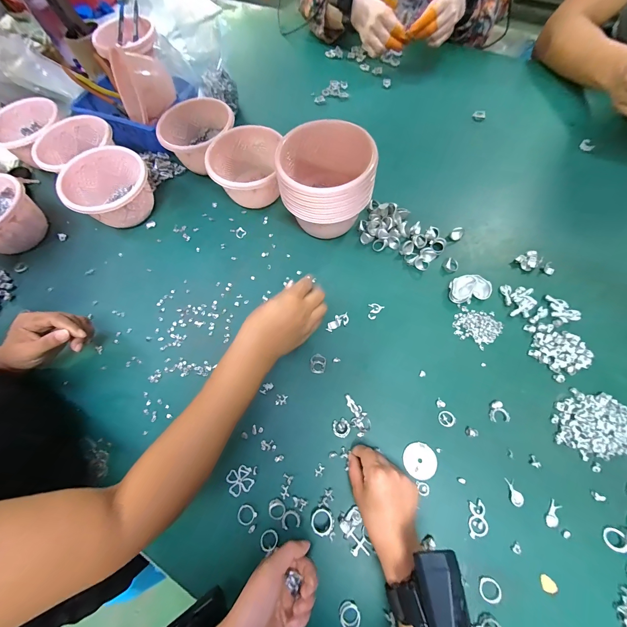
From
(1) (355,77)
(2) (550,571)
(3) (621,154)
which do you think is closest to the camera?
(2) (550,571)

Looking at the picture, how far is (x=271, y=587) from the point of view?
27.0 centimetres

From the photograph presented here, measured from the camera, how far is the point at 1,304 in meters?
0.50

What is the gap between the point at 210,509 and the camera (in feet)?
1.19

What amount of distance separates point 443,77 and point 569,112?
0.933 ft

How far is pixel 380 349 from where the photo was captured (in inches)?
17.07

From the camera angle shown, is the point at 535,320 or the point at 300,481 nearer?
the point at 300,481

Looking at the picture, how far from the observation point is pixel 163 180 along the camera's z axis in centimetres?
59.7

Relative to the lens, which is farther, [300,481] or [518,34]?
[518,34]

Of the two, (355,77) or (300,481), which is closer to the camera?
(300,481)

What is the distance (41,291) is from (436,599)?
71.6 centimetres

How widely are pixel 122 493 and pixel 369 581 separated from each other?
0.29m

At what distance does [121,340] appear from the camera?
0.47 m

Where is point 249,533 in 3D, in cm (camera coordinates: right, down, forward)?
(-8.2, 27.8, 35.1)

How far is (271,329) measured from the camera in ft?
1.11

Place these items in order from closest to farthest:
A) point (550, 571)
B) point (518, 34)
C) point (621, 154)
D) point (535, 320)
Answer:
point (550, 571), point (535, 320), point (621, 154), point (518, 34)

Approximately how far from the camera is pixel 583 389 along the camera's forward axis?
38.8 cm

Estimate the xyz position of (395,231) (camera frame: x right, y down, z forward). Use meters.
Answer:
(0.148, -0.147, 0.498)

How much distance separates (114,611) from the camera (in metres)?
0.91

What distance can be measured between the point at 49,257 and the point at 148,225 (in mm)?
198

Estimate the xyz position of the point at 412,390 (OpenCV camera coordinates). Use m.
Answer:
(0.144, 0.112, 0.405)

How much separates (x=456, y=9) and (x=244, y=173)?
57.3cm

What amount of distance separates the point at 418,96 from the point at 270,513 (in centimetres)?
87.9
